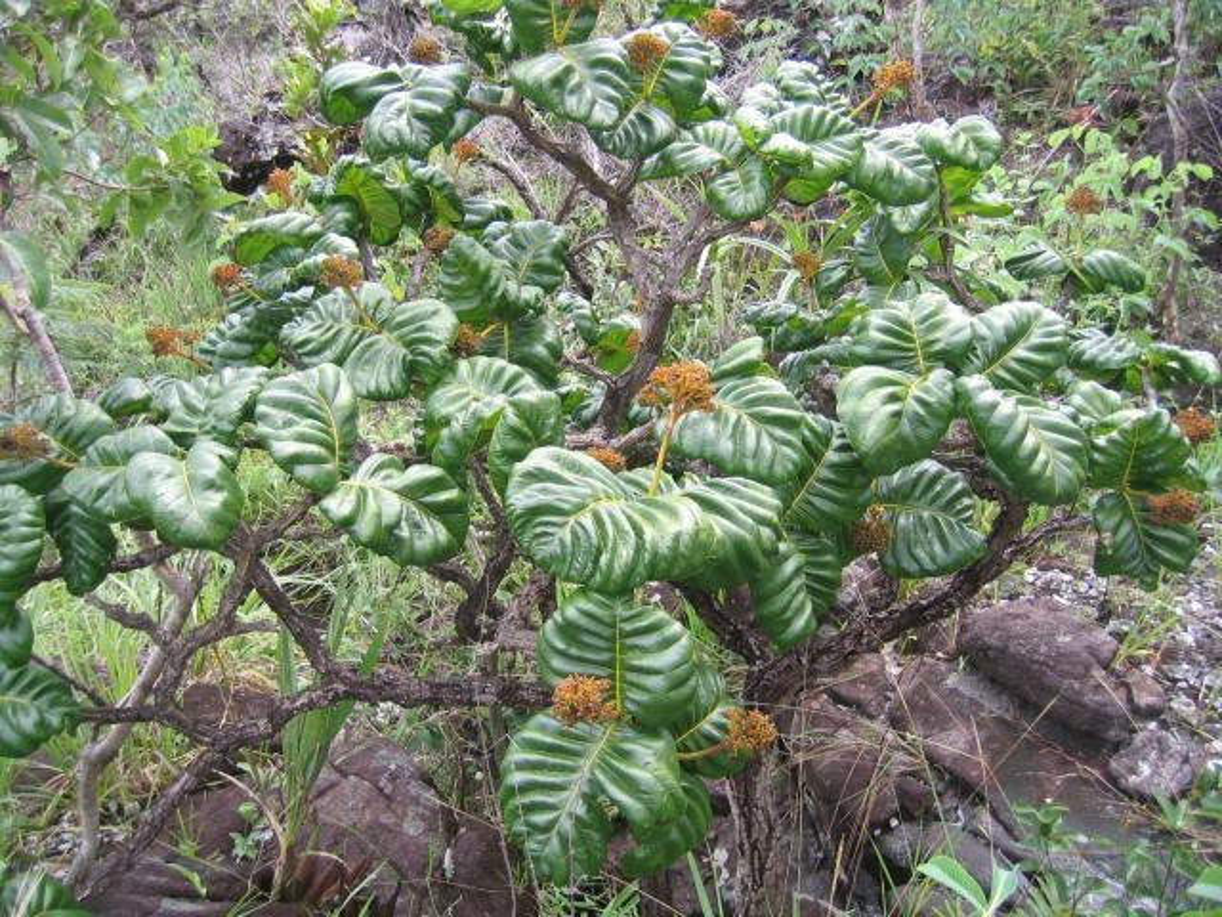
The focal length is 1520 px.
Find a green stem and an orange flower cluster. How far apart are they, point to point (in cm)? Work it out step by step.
Green stem: pixel (661, 455), depth: about 127.8 cm
Orange flower cluster: pixel (678, 388), depth: about 128.6 cm
Offset across the image: about 5.8 cm
Depth offset = 128.6 - 127.8 = 0.8 cm
Total distance = sqrt(offset across the image^2 + depth offset^2) = sqrt(5.8^2 + 0.8^2) = 5.9 cm
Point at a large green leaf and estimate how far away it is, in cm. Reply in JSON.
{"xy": [602, 524], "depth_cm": 119.8}
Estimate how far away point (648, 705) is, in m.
1.29
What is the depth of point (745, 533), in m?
1.26
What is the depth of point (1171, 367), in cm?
154.5
